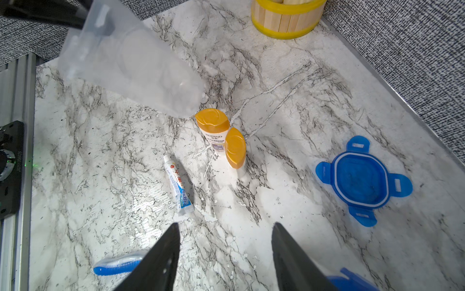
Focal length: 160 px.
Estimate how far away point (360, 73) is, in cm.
32.7
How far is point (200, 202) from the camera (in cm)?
28.0
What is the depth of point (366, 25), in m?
0.332
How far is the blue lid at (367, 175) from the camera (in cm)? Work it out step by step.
True size ≈ 8.7 cm
Edge pixels: (341, 198), (382, 163)
Apparent size = √((382 - 341)² + (198 - 163)²) = 54 px
Distance = focal length × true size / apparent size = 160 × 8.7 / 54 = 25.8 cm
